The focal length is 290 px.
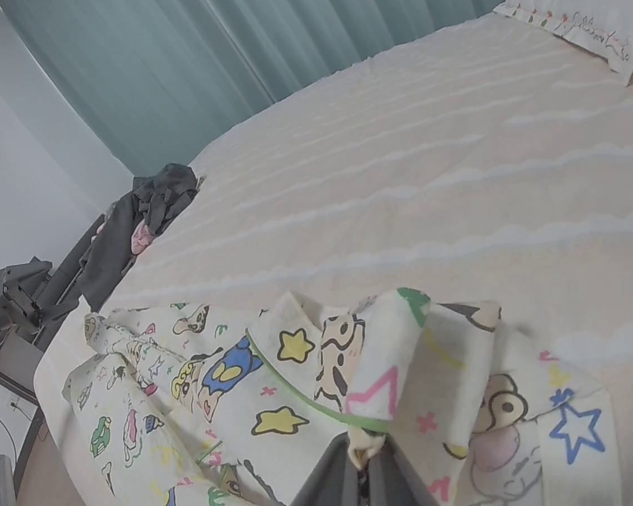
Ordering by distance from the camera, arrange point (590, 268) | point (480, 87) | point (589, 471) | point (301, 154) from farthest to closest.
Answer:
point (301, 154)
point (480, 87)
point (590, 268)
point (589, 471)

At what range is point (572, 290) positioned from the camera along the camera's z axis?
114 mm

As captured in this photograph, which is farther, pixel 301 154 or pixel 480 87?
pixel 301 154

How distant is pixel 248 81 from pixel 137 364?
168.2 centimetres

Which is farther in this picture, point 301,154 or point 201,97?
point 201,97

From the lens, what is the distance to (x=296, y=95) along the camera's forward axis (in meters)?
1.152

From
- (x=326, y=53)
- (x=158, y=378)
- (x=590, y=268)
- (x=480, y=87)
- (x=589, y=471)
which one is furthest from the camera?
(x=326, y=53)

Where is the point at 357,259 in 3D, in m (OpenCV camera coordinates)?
(0.031, 0.004, 0.218)

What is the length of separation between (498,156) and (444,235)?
4.06 inches

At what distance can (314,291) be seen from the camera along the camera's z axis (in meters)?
0.221

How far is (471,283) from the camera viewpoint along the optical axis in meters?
0.153

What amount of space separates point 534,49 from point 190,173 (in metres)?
0.884

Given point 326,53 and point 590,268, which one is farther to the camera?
point 326,53

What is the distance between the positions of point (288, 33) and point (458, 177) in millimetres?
1526

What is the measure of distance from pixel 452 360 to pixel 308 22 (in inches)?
64.40

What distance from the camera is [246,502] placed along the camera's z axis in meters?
0.114

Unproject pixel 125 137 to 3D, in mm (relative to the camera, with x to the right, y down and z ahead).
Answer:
(-1526, -932, 2048)

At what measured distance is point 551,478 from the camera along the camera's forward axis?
0.065 m

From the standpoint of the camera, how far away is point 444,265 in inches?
6.79

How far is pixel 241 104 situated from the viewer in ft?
5.454

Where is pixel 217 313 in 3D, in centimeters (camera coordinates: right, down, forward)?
(-9.9, 5.8, 27.9)

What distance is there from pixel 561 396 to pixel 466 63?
563 millimetres

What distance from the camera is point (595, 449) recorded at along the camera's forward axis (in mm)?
61
